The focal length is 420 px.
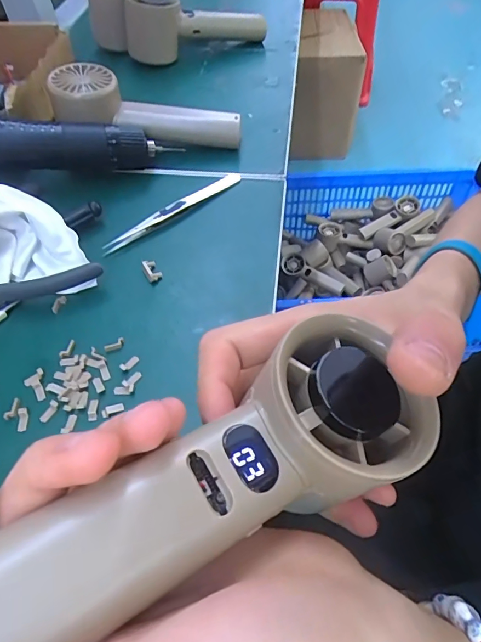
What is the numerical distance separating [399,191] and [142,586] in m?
1.091

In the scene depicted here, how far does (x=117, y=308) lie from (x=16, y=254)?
0.278ft

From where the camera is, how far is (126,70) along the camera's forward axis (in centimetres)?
47.8

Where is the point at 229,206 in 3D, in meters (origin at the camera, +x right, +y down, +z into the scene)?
(-0.009, -0.094, 0.345)

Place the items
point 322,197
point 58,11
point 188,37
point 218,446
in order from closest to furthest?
point 218,446, point 188,37, point 58,11, point 322,197

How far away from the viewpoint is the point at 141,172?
362 millimetres

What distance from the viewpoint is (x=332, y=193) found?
1053mm

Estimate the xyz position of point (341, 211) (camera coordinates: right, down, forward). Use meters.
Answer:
(0.253, -0.275, 1.065)

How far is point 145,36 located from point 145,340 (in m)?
0.401

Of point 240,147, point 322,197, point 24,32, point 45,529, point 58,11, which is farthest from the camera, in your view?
point 322,197

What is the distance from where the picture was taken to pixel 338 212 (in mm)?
1070

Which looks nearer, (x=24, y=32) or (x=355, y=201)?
(x=24, y=32)

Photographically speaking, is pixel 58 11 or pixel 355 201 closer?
pixel 58 11

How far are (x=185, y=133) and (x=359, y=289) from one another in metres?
0.695

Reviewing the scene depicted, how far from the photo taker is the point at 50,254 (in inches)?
11.72

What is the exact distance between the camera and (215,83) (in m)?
0.455

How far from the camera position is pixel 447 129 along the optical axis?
1.627 meters

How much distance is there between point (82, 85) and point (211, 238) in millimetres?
164

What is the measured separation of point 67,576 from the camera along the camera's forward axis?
100 millimetres

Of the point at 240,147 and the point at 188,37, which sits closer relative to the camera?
the point at 240,147

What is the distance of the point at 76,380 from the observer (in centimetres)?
24.9

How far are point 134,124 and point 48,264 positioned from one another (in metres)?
0.147

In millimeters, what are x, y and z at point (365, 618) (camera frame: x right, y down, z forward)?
(31, 74, 106)
